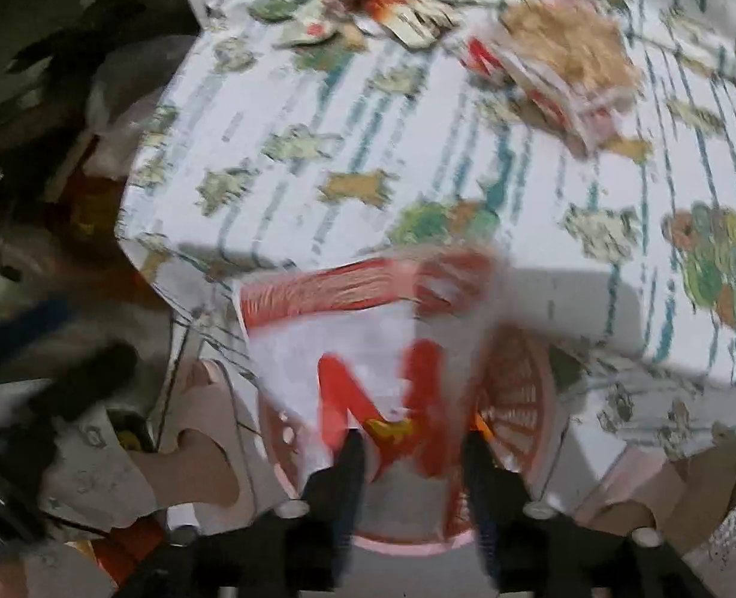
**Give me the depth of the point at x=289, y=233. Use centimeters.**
20.8 cm

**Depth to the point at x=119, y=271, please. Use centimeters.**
52.2 cm

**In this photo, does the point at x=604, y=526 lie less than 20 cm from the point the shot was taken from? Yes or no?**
no

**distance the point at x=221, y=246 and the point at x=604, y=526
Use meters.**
0.495 m

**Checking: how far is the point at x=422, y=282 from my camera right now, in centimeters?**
13.1 cm

